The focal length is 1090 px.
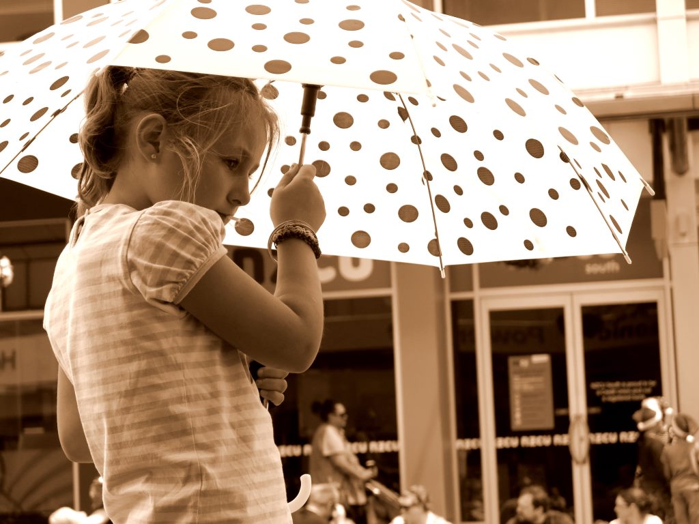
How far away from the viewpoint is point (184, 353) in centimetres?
147

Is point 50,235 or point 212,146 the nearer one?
point 212,146

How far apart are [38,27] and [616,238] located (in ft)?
33.4

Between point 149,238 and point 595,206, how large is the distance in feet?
4.61

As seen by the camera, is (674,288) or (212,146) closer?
(212,146)

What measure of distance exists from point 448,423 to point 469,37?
952 cm

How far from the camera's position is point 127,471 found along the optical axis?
1481 millimetres

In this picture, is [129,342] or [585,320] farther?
[585,320]

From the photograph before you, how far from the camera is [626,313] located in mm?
11500

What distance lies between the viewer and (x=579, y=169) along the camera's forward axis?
2.44 meters

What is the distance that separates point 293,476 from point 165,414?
397 inches

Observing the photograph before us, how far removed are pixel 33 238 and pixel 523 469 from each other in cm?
579

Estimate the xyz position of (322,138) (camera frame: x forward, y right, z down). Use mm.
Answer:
(2869, -71, -325)

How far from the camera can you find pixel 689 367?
11.3 meters

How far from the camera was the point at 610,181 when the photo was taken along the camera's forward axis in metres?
2.51

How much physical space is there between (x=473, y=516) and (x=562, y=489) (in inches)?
38.5

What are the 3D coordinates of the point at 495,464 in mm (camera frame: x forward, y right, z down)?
(11562, 1550, 2160)

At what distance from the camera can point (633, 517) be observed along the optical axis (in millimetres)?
8117

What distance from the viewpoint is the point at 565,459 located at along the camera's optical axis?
1143 centimetres

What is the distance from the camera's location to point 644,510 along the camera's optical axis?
8117mm

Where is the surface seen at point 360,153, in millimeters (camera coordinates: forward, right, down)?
(2887, 28, -289)
